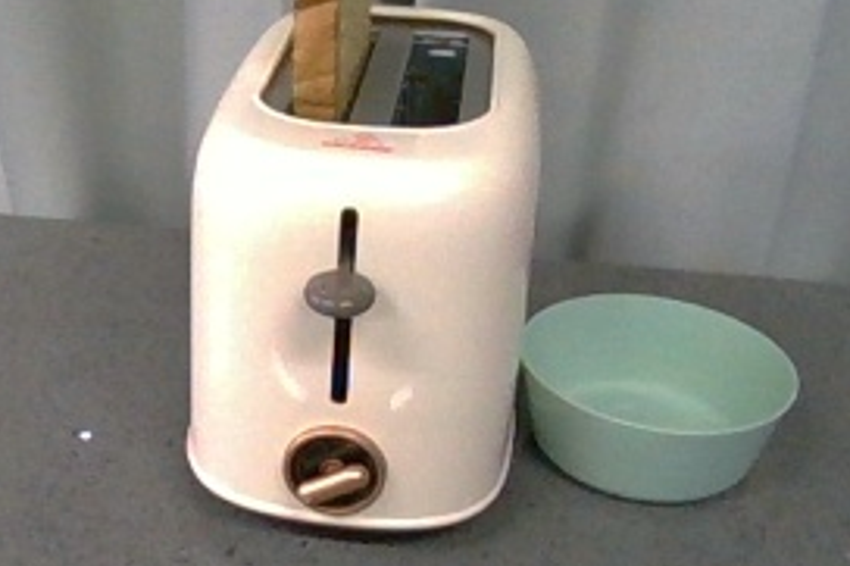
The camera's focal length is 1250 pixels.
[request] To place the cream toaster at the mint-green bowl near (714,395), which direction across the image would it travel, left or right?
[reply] right
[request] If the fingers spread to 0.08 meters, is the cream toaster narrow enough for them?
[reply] No.
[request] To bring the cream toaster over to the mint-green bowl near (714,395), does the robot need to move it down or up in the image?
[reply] down
